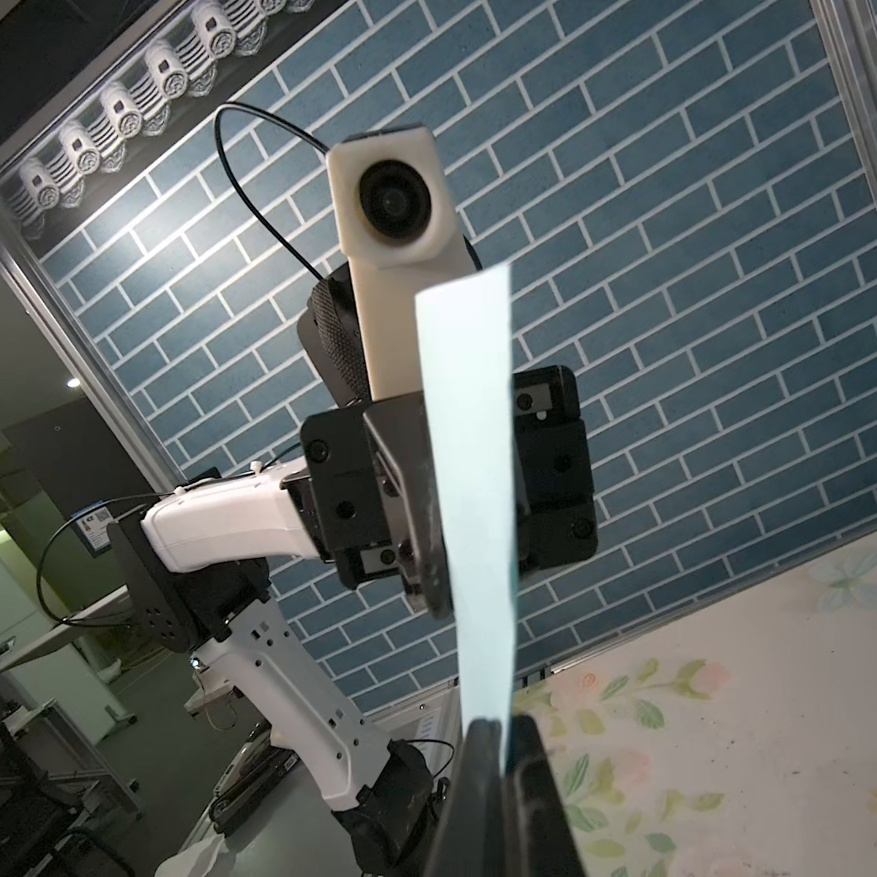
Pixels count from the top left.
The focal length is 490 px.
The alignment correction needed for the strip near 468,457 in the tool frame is 4 millimetres to the left and 52 millimetres up.
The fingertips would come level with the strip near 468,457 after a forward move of 8 millimetres.
